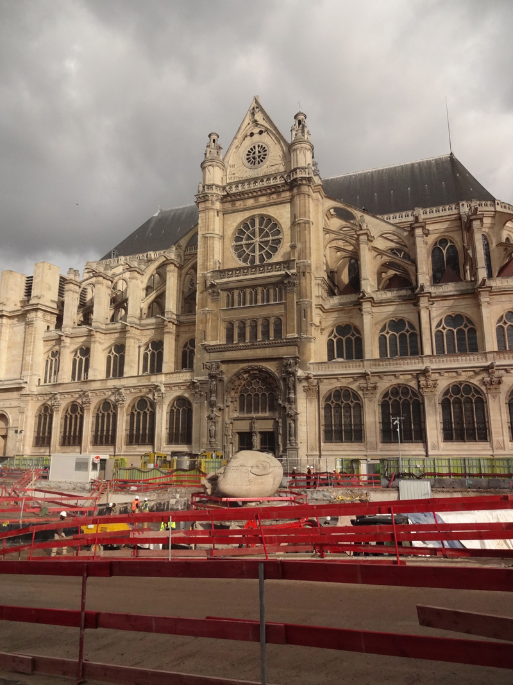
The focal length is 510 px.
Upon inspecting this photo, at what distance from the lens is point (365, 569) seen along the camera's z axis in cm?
333

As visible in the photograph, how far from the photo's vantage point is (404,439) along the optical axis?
88.0 feet

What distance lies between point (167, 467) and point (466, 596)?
78.5ft

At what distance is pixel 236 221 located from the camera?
113 ft

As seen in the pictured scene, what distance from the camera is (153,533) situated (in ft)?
33.9

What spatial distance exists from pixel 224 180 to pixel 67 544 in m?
30.4

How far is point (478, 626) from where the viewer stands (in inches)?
124

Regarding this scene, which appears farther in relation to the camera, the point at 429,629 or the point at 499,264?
the point at 499,264

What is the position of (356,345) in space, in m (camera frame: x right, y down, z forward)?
(6.09, 0.16, 30.66)

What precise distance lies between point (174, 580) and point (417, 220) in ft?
91.2

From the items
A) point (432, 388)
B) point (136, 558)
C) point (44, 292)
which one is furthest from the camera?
point (44, 292)

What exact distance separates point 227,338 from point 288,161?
12663 millimetres

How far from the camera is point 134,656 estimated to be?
4.29 metres

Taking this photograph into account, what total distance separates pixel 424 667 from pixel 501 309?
26.8m

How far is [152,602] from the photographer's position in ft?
18.9

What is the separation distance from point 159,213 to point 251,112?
63.6ft

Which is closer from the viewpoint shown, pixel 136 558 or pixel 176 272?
pixel 136 558

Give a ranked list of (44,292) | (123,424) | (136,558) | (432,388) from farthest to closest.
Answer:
(44,292) → (123,424) → (432,388) → (136,558)

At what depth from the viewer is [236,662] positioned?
13.2 ft

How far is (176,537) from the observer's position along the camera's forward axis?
7957 millimetres

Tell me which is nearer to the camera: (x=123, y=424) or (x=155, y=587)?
(x=155, y=587)

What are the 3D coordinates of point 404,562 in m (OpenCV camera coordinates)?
(2.20, 3.27, 7.53)

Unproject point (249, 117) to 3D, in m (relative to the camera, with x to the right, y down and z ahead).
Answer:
(-0.49, -16.20, 36.47)
